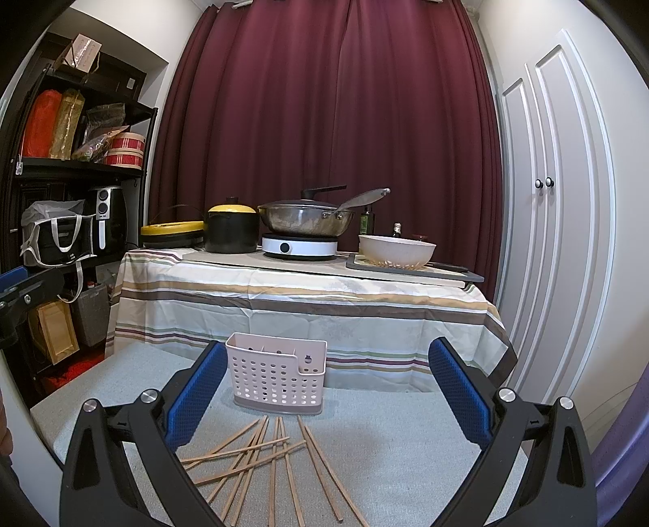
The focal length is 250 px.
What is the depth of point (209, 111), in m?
1.01
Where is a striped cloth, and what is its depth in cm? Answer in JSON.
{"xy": [379, 328], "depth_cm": 58.7}
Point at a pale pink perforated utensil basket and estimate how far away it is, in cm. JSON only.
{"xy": [276, 374], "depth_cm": 41.5}
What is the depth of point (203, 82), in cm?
94.1
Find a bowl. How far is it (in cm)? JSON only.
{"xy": [400, 253], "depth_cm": 63.3}
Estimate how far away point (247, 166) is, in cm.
108.8
